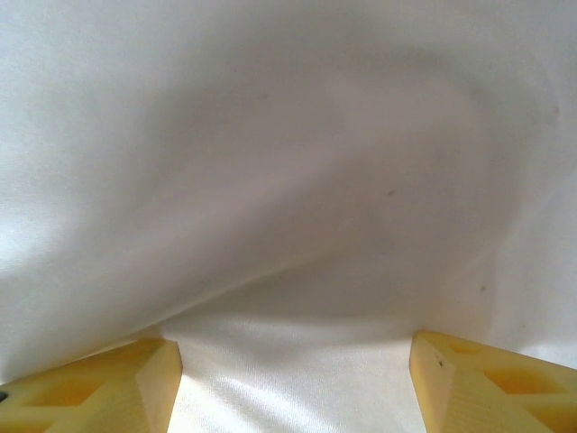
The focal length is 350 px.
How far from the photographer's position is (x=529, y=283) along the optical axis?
95 millimetres

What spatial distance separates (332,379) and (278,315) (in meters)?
0.03

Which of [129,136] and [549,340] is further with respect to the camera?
[549,340]

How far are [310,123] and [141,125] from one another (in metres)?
0.04

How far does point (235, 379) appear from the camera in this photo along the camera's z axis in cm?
9.9

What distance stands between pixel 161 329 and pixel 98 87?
6.1 cm

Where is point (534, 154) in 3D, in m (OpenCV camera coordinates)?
(0.059, -0.015, 0.085)

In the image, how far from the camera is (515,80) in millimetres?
79

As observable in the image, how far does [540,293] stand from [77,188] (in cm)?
12.3

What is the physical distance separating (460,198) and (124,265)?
85mm

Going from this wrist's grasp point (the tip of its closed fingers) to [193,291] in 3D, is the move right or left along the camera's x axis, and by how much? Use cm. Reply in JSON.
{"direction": "left", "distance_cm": 2.6}

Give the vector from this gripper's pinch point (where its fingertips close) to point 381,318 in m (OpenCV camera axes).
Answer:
(0.024, -0.008, 0.003)

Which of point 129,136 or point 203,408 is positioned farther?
point 203,408

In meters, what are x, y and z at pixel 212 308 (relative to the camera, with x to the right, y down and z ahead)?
(-0.021, 0.024, 0.092)

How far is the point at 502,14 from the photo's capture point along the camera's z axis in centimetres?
7.5

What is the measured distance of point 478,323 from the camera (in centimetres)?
9.8

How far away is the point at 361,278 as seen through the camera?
0.09m

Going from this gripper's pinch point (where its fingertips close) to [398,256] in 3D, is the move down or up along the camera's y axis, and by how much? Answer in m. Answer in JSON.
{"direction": "up", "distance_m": 0.025}

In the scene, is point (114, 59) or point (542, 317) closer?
point (114, 59)

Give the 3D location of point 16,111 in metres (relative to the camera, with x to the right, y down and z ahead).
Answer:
(-0.059, -0.022, 0.075)

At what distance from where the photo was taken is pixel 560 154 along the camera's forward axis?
0.09 m

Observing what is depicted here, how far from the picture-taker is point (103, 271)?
0.09 m

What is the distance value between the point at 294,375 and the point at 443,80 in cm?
8.5

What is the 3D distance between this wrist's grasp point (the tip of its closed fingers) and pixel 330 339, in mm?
10

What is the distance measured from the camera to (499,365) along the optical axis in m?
0.07
